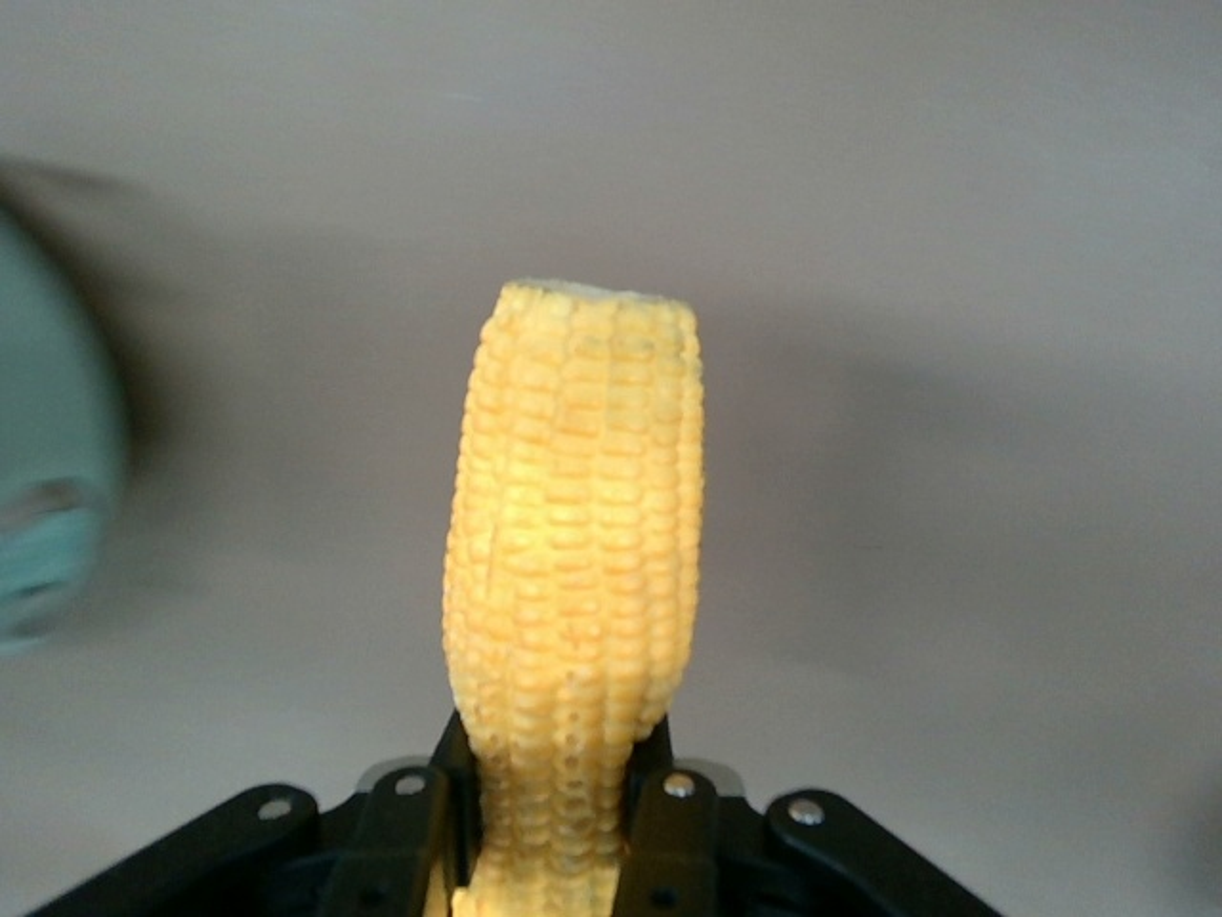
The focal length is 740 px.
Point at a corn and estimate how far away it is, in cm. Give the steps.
Position in the image: (579, 488)
Opposite edges: (443, 594), (694, 609)
Size in pixels = √((694 − 443)² + (609 − 594)²) = 251 px
True size ≈ 4.4 cm
Distance from the camera = focal length × true size / size in pixels = 740 × 4.4 / 251 = 13.0 cm
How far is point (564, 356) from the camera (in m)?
0.122
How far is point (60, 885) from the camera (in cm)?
49.5
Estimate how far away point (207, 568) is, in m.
0.395
